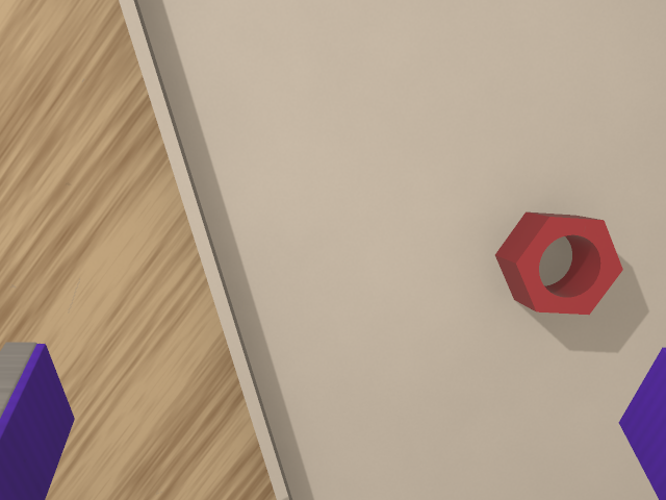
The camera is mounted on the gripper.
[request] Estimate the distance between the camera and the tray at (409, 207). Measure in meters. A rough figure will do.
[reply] The tray at (409, 207) sits about 0.16 m away.
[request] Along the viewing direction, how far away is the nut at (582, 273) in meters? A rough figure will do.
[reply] Estimated at 0.16 m.
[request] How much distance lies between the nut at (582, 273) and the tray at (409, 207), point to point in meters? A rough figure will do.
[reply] Roughly 0.05 m in a straight line.
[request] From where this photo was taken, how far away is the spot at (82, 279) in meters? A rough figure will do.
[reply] The spot at (82, 279) sits about 0.15 m away.
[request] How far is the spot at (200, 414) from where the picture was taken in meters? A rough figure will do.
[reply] That's 0.17 m.
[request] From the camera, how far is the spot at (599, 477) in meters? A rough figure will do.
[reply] About 0.18 m.
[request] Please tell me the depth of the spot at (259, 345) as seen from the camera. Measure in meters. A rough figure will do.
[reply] I'd estimate 0.16 m.
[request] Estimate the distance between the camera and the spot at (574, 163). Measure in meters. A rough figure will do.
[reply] Close to 0.17 m.
